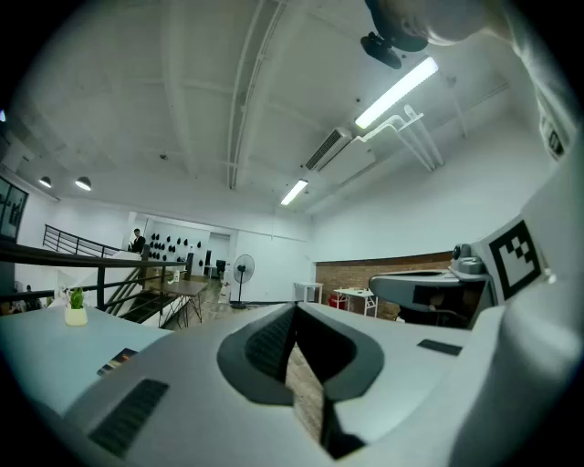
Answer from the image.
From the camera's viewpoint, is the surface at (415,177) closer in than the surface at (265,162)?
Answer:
yes
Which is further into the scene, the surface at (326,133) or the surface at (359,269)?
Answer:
surface at (359,269)
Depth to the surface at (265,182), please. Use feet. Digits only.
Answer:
11.5
